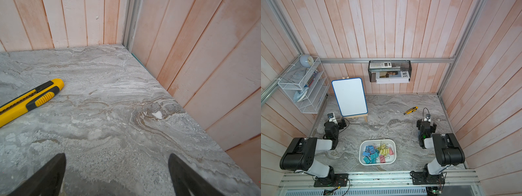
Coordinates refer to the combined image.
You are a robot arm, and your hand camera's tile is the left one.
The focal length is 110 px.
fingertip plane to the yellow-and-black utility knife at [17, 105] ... 9.3 centimetres
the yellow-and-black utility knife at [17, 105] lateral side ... left
